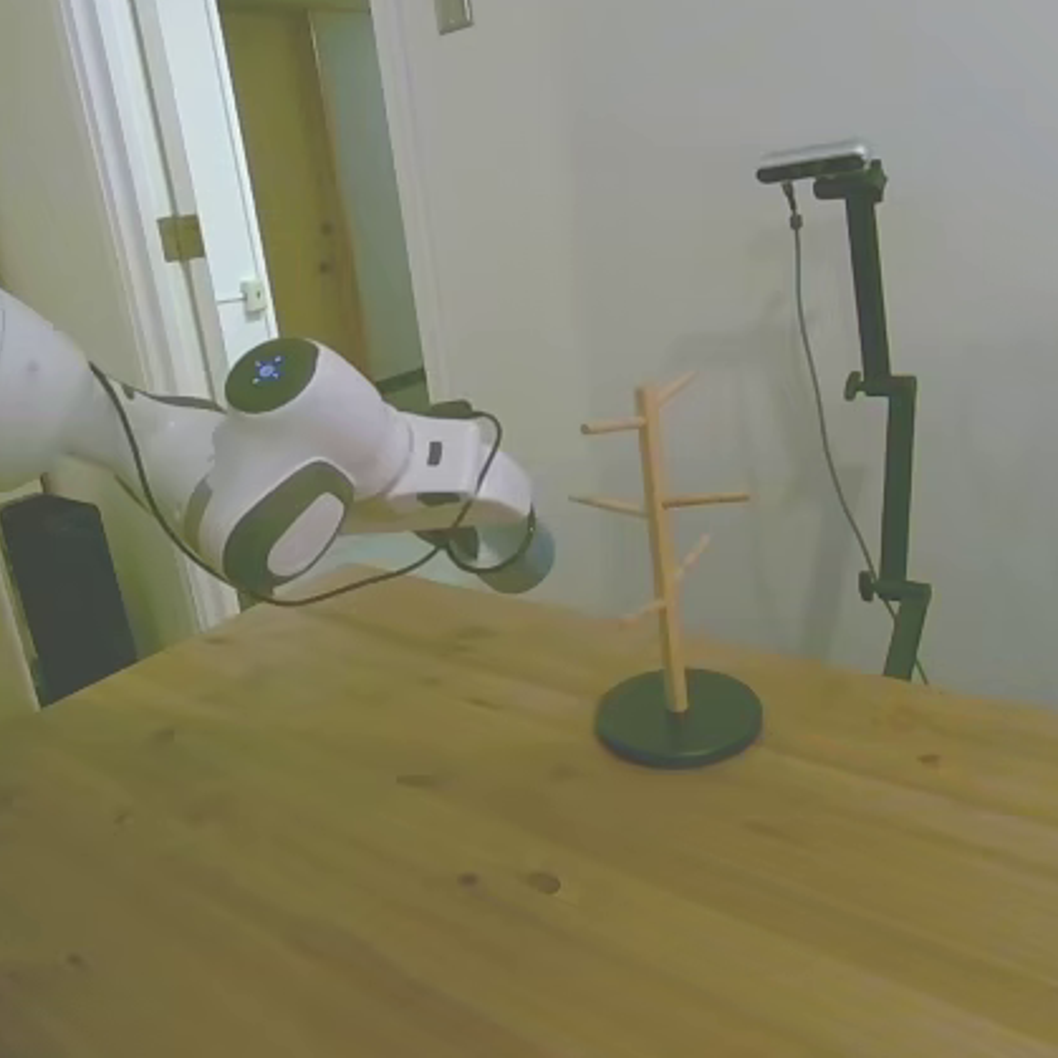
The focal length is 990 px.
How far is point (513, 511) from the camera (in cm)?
82.0
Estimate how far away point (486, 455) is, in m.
0.80
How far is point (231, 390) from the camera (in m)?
0.68
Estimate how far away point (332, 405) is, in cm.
68.4
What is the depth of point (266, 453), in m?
0.68
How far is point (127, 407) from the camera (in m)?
0.71
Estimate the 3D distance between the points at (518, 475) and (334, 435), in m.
0.19
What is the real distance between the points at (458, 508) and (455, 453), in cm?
6.9
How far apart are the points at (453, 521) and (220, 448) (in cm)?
23.5
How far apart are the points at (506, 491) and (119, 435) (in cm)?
29.8
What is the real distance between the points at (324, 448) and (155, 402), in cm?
13.8
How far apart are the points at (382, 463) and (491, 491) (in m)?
0.10
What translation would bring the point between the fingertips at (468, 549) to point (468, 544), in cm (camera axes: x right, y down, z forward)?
0.1, -0.8, -3.2
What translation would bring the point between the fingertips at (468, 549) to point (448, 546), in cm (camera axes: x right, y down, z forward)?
-1.8, -0.6, -3.5
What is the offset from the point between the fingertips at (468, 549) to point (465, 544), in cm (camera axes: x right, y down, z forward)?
-0.1, -0.9, -4.1
